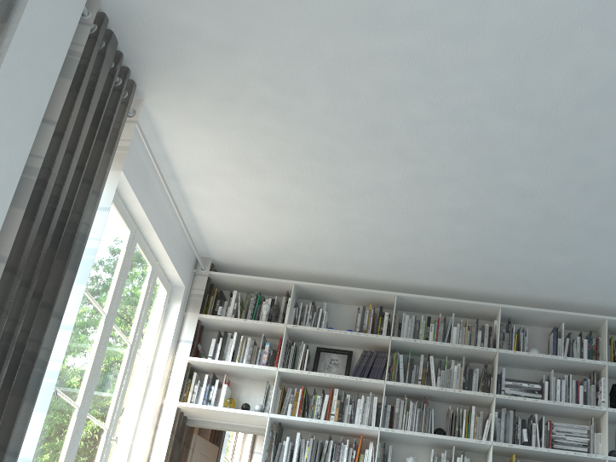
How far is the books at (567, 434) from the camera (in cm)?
581.1
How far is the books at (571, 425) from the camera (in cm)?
584.1
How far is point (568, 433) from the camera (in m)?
5.812
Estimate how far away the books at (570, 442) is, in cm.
579.3
